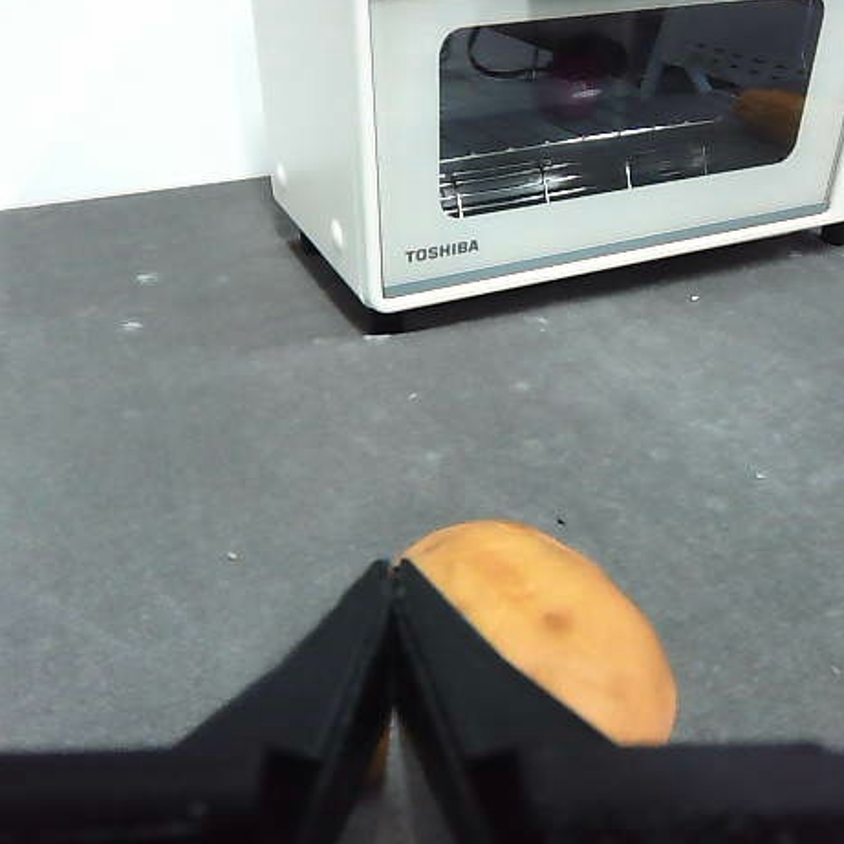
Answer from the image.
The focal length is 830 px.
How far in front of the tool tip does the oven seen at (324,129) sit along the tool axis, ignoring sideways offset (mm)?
around 354 mm
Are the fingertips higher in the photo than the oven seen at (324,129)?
no
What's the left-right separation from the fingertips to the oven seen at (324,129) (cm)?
3.5 cm to the left
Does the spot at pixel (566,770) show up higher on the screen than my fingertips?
no
